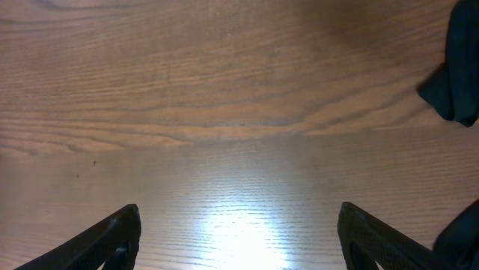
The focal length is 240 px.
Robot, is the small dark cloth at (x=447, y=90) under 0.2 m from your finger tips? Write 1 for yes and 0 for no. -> 0
